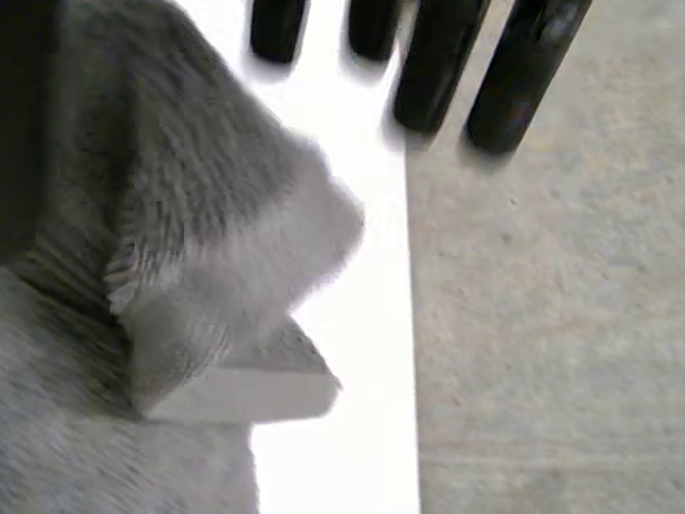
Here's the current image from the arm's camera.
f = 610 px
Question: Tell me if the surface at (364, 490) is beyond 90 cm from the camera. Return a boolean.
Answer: false

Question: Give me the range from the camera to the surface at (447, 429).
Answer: 58.7 cm

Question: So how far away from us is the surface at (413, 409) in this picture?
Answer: 59.0 cm

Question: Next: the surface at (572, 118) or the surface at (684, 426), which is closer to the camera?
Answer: the surface at (684, 426)

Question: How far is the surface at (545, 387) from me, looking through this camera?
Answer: 57.2 cm

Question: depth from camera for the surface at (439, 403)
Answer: 59.8 cm

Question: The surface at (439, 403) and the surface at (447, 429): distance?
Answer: 2.5 cm

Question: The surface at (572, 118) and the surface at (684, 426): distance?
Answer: 31.7 cm

